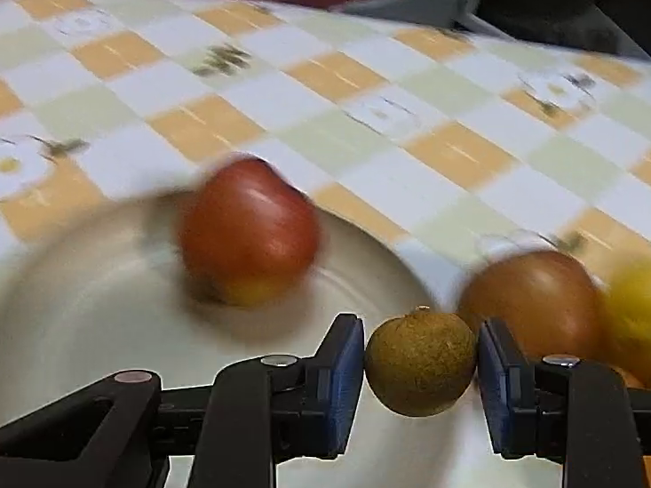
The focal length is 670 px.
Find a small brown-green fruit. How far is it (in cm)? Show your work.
Location: (422, 365)
Opposite edges: (407, 416), (432, 309)
Apparent size = √((432 - 407)² + (416 - 309)²) = 110 px
Real size ≈ 2.6 cm
Distance from the camera = focal length × real size / apparent size = 670 × 2.6 / 110 = 15.8 cm
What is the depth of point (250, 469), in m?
0.071
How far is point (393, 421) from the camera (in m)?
0.254
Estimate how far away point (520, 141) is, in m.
0.442
